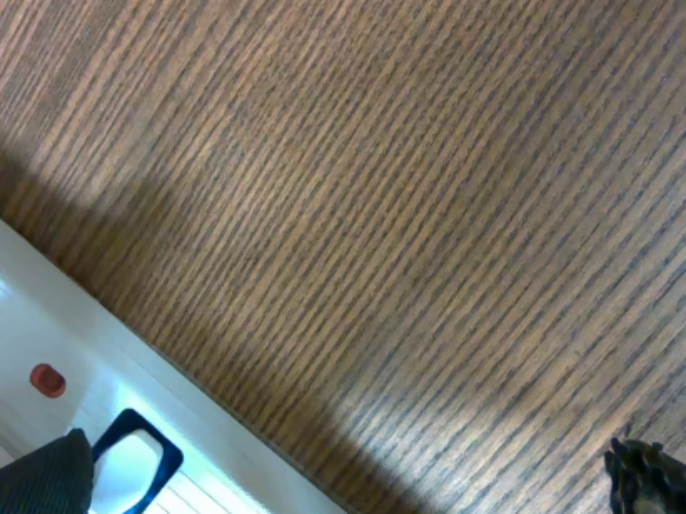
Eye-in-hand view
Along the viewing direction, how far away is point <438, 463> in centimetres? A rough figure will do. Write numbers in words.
Eleven centimetres.
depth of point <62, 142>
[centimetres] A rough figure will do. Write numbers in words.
Thirteen centimetres.
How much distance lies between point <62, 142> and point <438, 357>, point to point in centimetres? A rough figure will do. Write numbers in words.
Ten centimetres.
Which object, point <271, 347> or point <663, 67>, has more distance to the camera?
Point <271, 347>.
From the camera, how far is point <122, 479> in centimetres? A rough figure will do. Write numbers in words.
Ten centimetres.
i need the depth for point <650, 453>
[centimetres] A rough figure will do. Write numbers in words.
Nine centimetres.
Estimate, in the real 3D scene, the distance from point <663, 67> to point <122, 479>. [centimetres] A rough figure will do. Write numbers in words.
Thirteen centimetres.
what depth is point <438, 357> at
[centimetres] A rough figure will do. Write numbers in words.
Eleven centimetres.
